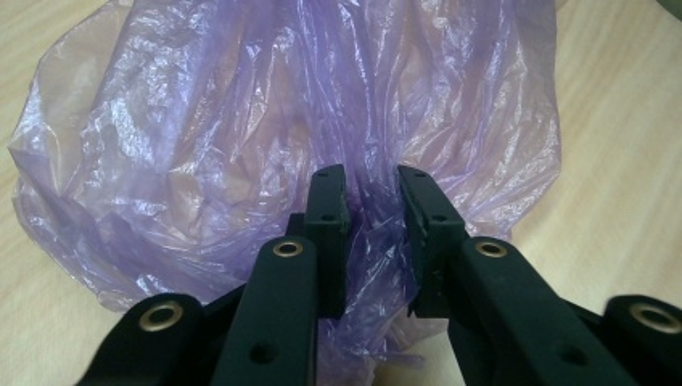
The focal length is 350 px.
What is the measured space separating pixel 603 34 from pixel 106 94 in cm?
20.7

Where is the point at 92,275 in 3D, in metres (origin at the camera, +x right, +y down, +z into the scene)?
(-0.066, 0.022, 0.092)

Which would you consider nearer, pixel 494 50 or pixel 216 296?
pixel 216 296

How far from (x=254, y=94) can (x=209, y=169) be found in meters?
0.037

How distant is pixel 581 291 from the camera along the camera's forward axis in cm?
10.3

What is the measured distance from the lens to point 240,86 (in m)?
0.131

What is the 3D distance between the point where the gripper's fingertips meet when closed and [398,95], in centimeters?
4.2

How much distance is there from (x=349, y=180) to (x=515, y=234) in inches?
1.96

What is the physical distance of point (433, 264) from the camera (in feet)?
0.261

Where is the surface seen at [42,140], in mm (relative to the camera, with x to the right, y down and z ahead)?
(-98, -17, 113)

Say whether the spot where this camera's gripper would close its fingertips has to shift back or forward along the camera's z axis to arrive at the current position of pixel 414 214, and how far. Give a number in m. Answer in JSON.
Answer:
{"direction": "back", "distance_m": 0.026}

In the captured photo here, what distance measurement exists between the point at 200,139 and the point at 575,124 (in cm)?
13.6

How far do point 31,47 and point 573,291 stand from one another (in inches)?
9.16

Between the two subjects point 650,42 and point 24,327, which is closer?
point 24,327

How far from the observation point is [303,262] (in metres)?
0.069

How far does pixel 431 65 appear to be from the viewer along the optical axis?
0.138m

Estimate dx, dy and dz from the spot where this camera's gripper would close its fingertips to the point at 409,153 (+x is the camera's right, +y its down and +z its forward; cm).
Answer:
(1.2, -1.5, 0.1)

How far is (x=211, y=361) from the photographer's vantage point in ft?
0.200

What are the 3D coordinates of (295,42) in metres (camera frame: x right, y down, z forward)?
(-0.019, -0.062, 0.143)

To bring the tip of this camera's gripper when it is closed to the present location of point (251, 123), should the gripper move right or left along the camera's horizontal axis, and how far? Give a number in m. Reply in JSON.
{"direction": "left", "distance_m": 0.041}

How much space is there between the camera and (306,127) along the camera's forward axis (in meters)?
0.120

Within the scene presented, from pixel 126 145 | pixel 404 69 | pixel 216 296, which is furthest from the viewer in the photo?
pixel 404 69

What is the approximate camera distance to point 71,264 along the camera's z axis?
9.2 cm

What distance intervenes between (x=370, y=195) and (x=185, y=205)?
0.054 metres

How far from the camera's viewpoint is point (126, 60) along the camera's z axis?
0.137 metres

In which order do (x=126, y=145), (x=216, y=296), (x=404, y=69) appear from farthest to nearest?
(x=404, y=69) > (x=126, y=145) > (x=216, y=296)

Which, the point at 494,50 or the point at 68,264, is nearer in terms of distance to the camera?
the point at 68,264
